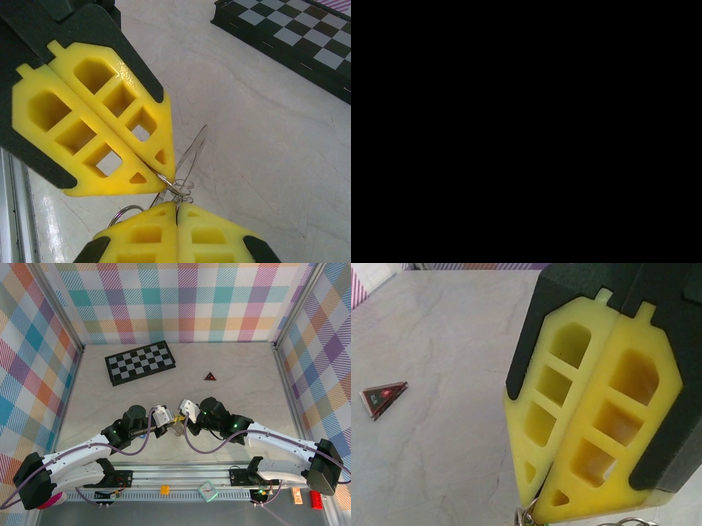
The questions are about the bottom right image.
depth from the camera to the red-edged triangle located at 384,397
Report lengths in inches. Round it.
Approximately 17 in.
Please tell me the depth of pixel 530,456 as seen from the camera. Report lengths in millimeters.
About 94 mm.
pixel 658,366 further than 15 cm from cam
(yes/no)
no
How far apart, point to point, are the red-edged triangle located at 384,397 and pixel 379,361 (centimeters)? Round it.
Looks like 11 cm.
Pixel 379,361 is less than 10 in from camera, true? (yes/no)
no
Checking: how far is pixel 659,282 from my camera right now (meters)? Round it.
Maybe 0.07 m.
